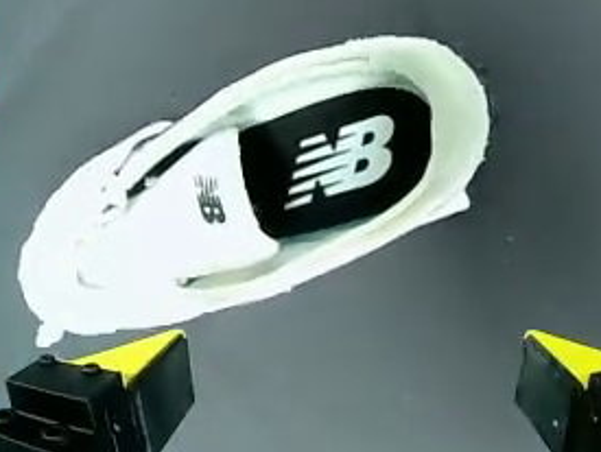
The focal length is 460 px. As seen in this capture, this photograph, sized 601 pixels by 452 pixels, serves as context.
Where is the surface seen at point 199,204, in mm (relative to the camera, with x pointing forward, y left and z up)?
(180, 40, 8)

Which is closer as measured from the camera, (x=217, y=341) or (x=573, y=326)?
(x=573, y=326)

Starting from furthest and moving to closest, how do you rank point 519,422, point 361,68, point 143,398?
1. point 519,422
2. point 361,68
3. point 143,398

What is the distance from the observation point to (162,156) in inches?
7.53

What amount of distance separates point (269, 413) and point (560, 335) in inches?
7.29

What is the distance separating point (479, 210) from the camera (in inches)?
9.24

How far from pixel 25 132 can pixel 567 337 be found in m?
0.40

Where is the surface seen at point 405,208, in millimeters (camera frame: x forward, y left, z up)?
(165, -38, 6)

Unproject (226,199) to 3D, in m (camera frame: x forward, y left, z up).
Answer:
(0.176, 0.029, 0.010)

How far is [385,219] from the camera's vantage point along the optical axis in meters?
0.17

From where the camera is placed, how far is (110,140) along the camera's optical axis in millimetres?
284

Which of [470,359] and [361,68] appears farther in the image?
[470,359]

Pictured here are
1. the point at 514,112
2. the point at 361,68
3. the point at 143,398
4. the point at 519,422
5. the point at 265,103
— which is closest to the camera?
the point at 143,398

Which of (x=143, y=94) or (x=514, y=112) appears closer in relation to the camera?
(x=514, y=112)

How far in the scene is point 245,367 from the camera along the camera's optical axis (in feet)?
0.93

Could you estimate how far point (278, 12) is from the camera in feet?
0.81

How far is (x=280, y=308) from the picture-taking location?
10.64 inches

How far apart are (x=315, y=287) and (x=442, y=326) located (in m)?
0.07

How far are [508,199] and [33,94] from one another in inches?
13.09

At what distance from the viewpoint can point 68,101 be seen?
0.29 meters

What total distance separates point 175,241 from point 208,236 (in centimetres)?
1.7

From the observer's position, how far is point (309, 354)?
27.0 centimetres

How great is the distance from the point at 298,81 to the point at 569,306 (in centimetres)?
19.3
